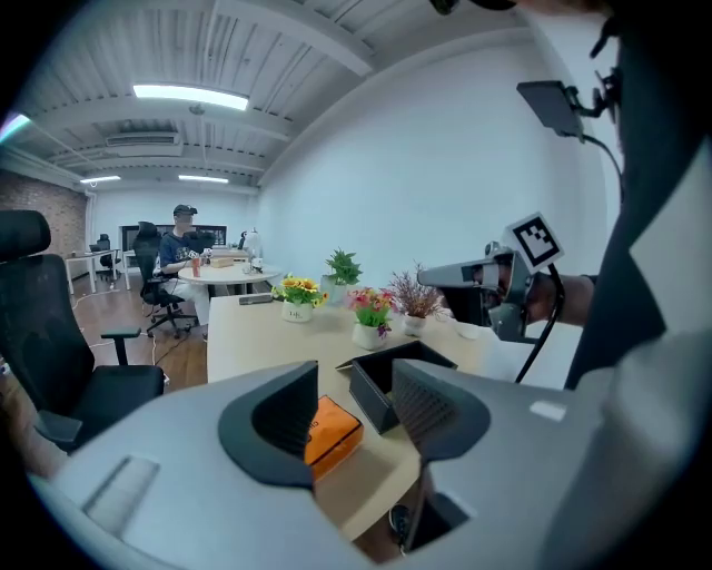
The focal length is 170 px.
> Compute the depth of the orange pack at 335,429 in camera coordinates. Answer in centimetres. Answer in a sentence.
From the viewpoint of this photo, the orange pack at 335,429 is 19 cm away.
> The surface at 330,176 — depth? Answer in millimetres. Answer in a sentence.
Looking through the camera, the surface at 330,176 is about 1695 mm away.
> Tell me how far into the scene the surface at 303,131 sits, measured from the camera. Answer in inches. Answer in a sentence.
The surface at 303,131 has a depth from the camera of 78 in.
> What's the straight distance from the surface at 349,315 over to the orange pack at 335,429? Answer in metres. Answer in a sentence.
Between the surface at 349,315 and the orange pack at 335,429, the distance is 0.59 m.
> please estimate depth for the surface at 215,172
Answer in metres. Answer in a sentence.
The estimated depth of the surface at 215,172 from the camera is 3.17 m.
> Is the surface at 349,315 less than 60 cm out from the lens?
no
